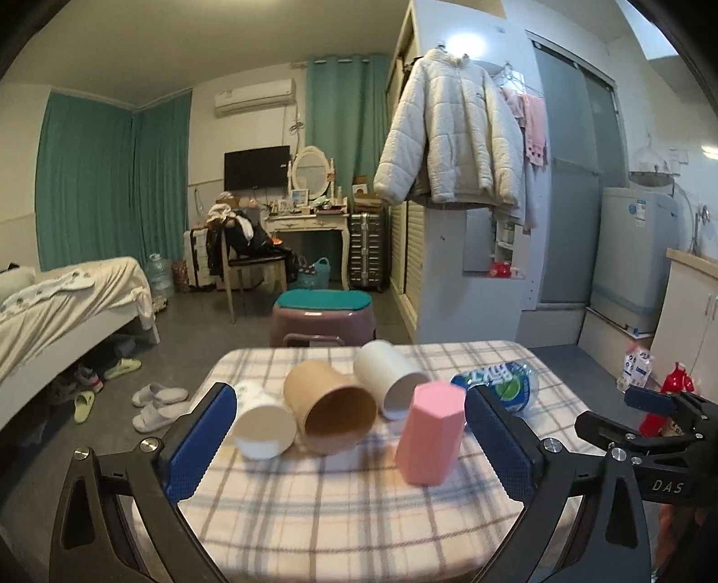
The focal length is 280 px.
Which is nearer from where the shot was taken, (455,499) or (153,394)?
(455,499)

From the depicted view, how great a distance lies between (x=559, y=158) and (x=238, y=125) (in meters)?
2.919

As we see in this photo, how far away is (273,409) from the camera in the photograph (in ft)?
0.830

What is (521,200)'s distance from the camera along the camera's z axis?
1116 millimetres

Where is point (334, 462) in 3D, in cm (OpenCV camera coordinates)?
(-2.5, 18.0, 25.5)

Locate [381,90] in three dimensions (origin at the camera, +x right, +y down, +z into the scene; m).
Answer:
(0.245, -2.071, 2.321)

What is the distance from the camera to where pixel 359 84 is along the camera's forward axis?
7.548 feet

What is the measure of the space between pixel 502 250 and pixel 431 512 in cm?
149.9

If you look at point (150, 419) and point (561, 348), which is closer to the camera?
point (150, 419)

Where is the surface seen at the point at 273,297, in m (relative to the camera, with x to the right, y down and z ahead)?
(-0.751, 0.050, 2.373)

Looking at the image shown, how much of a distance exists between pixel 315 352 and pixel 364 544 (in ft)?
1.151

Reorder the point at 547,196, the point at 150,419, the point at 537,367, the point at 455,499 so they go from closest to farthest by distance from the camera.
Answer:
1. the point at 455,499
2. the point at 537,367
3. the point at 150,419
4. the point at 547,196

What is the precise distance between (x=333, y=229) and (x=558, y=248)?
5.747 ft

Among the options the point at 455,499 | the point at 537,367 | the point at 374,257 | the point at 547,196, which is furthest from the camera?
the point at 374,257

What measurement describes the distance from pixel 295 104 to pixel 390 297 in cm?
221.3

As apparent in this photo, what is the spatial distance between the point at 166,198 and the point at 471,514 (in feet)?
12.166

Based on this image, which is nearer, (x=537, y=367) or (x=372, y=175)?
(x=537, y=367)

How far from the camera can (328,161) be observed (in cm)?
249.9

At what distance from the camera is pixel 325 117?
7.942 ft

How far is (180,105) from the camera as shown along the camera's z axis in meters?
2.310

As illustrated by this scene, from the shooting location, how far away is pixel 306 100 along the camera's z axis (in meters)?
2.332

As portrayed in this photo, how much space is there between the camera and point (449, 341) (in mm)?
1418

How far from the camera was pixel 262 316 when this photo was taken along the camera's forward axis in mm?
1986
